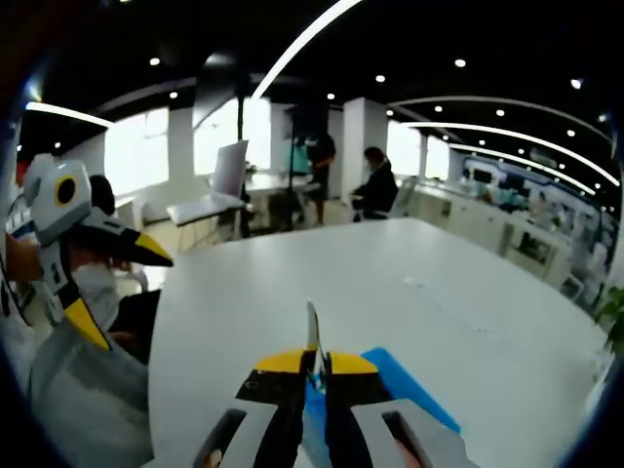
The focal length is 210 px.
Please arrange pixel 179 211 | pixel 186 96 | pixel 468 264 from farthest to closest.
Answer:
pixel 186 96
pixel 179 211
pixel 468 264

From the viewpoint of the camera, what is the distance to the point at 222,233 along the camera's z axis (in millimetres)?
2069

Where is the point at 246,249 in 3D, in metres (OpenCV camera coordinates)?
(-0.221, -0.002, 0.644)

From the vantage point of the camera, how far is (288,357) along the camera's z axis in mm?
96

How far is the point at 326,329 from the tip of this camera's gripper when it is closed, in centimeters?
23.8

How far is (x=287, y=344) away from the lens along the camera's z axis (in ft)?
1.03

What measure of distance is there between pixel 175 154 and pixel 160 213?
118.9 cm

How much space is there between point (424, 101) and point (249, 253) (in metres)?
4.52

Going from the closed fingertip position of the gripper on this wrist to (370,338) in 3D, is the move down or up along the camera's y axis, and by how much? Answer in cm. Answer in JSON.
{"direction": "down", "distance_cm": 9.3}

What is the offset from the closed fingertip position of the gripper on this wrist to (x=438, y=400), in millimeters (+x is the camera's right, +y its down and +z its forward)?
(175, 156, 72)

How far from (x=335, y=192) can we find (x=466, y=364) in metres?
4.54

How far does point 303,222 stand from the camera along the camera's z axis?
265.0cm

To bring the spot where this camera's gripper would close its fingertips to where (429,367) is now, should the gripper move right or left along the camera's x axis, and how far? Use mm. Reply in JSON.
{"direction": "right", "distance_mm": 182}

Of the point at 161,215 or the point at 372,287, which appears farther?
the point at 161,215

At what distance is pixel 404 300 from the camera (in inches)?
16.63

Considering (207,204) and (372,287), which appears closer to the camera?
(372,287)

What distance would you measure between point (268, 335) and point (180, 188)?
4.05 meters

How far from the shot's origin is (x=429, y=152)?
4752 mm

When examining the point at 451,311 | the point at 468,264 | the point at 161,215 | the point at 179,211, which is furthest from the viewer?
the point at 161,215

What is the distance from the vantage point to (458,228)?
7.006 feet

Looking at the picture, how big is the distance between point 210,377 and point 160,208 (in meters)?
4.24

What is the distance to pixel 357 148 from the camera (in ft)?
11.36

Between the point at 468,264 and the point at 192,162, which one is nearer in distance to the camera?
the point at 468,264

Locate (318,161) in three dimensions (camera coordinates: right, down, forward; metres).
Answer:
(0.047, -1.081, 2.360)

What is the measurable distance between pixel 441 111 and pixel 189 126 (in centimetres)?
519.6

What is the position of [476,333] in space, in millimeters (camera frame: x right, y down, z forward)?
(334, 174, 302)

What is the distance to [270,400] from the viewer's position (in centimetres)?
6.1
